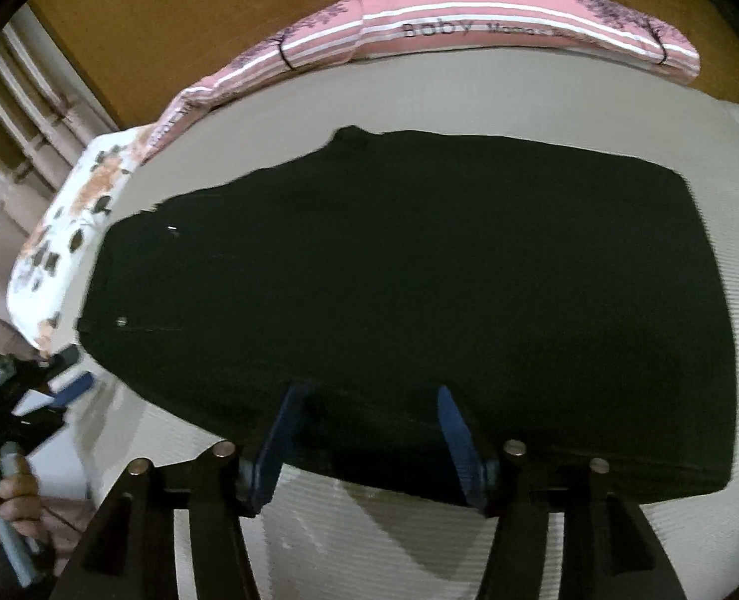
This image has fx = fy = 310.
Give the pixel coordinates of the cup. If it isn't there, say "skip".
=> skip
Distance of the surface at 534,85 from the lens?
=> 22.9 cm
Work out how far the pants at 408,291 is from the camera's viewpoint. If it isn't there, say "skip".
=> 14.9 cm
